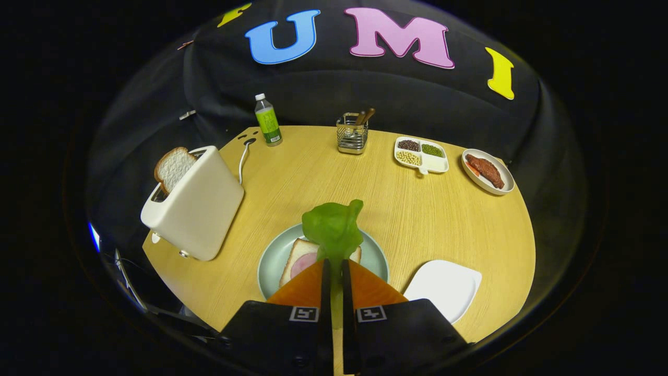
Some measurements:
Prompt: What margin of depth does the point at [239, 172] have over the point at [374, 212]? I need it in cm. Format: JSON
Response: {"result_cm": 8.5}

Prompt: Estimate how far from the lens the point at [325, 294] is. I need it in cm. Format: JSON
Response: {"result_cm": 8.8}

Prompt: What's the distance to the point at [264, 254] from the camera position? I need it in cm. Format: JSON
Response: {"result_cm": 23.8}

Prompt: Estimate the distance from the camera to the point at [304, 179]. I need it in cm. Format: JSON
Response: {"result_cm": 41.5}

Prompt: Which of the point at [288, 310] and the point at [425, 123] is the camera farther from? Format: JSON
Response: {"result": "point at [425, 123]"}

